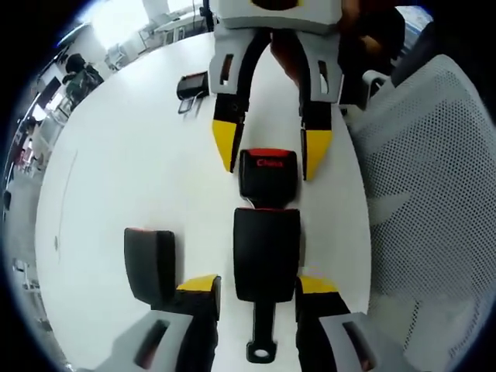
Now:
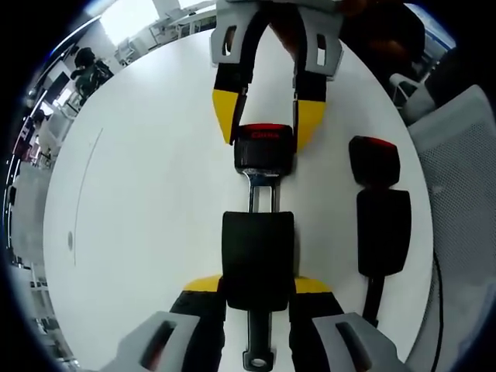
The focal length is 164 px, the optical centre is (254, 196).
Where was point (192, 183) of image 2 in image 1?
[123, 201]
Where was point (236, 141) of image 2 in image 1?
moved
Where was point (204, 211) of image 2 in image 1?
[127, 223]
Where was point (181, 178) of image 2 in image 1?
[118, 197]
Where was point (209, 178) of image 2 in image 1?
[132, 197]
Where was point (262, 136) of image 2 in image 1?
moved
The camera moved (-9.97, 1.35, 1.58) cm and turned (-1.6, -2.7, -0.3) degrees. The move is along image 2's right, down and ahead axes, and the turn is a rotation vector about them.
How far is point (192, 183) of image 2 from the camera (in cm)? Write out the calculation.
Same point in image 1: (123, 201)
Lens distortion: too large to triangulate
Depth ~ 15.3 cm
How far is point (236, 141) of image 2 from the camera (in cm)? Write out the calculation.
Same point in image 1: it moved, so can't triangulate
Depth ~ 13.5 cm
